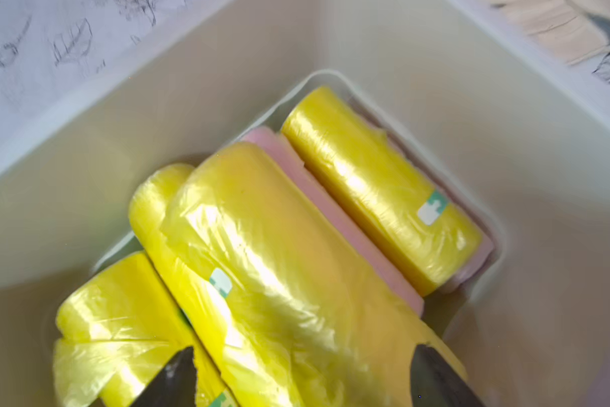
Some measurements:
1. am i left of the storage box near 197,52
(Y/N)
N
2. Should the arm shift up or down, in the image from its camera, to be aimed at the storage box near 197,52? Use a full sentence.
In the camera picture, the jaws need to travel toward the storage box near 197,52 by going up.
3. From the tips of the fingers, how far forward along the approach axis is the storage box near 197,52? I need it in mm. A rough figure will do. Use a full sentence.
Projected onto the approach axis, the distance from the fingertips to the storage box near 197,52 comes to 97 millimetres.
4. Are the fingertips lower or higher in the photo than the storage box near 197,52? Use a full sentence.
In the photo, the fingertips appear lower than the storage box near 197,52.
